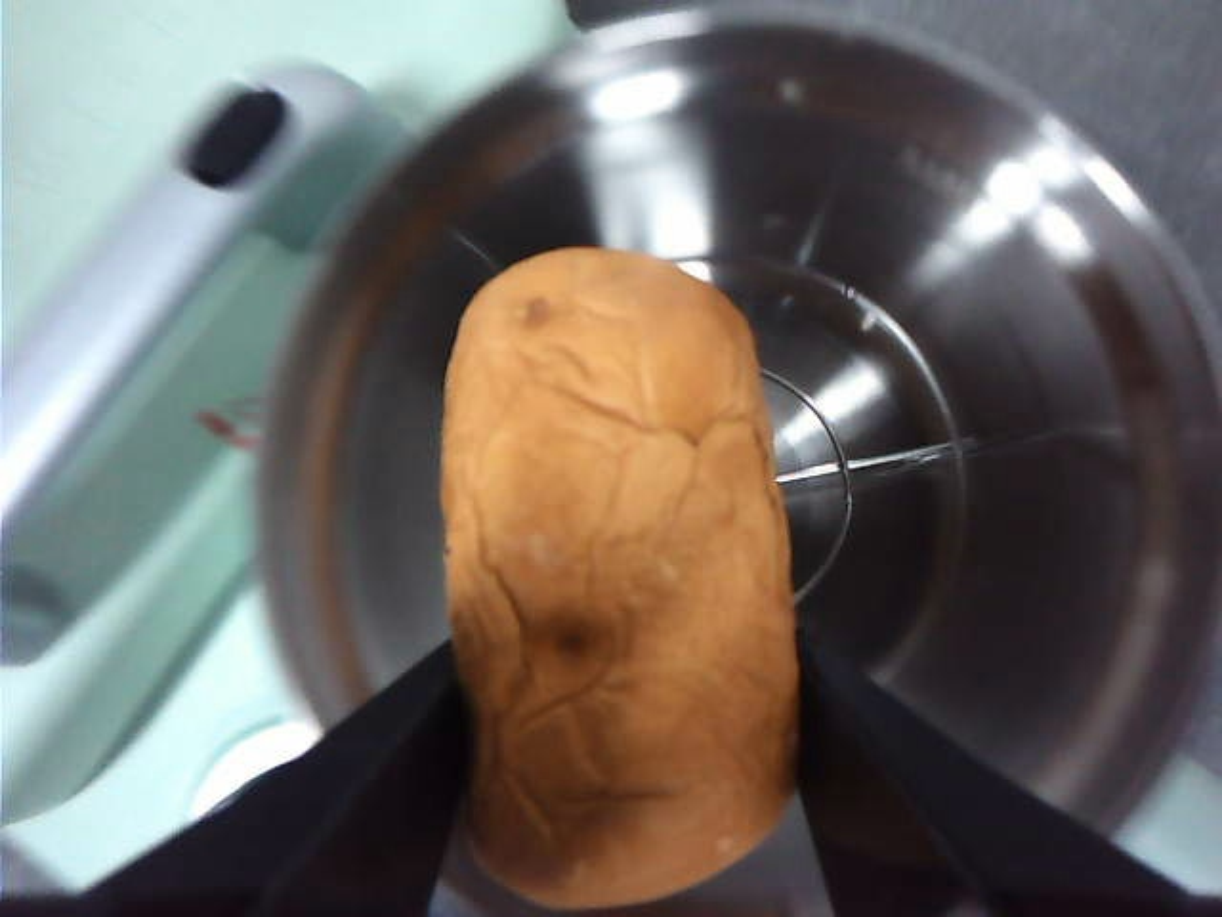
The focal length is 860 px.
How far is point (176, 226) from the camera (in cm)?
15.9
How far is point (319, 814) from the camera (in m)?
0.08
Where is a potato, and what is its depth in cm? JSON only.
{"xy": [615, 595], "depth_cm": 9.9}
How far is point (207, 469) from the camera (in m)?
0.19
